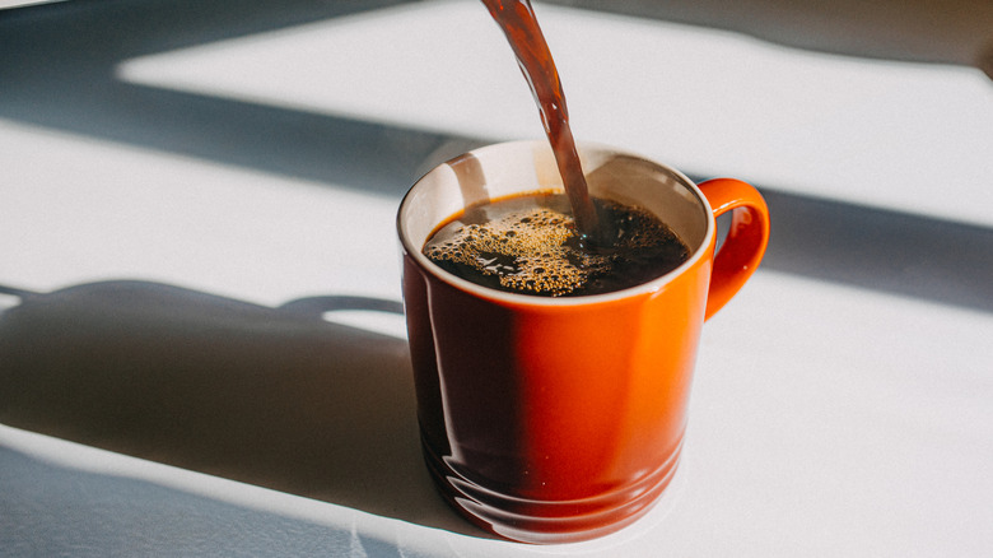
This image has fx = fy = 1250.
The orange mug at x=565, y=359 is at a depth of 33.4 cm.
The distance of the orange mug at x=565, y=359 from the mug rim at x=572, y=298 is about 1.8 cm.
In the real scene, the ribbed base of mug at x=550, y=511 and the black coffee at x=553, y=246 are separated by 8.3 cm, point to point.
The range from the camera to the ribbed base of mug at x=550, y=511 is 36.4 cm.
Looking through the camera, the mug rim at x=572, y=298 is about 32.7 cm away.
